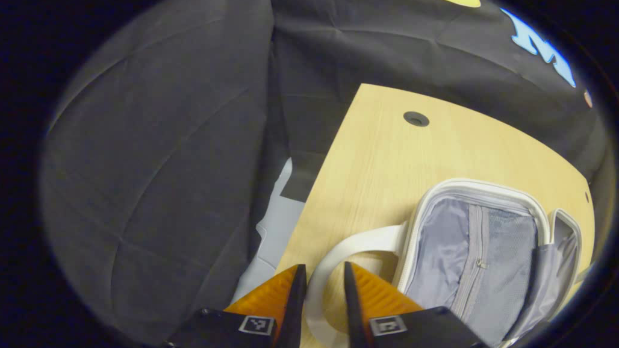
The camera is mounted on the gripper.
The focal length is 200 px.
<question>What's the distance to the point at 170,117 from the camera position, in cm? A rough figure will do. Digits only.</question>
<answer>43</answer>
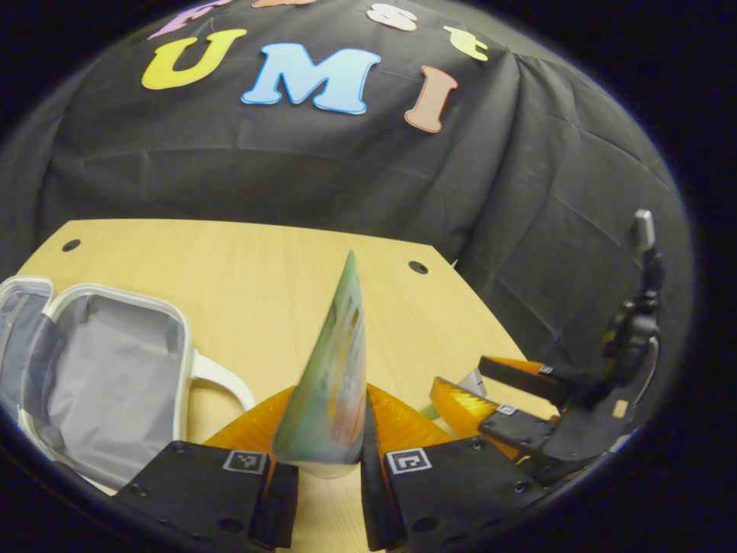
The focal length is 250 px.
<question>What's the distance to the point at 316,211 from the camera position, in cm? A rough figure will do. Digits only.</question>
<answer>88</answer>
